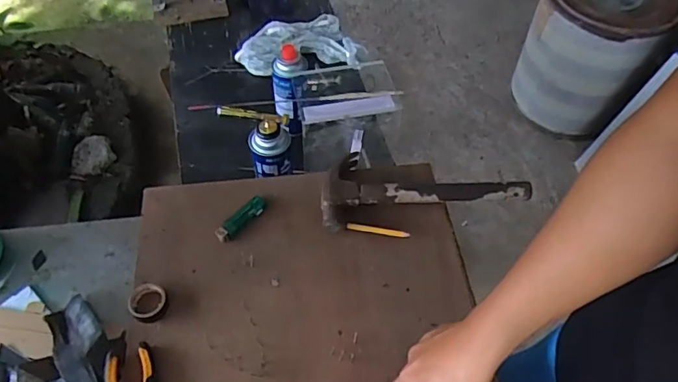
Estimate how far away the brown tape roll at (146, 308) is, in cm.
63.7
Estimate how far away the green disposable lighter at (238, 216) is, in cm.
71.4
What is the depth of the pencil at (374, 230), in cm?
70.0
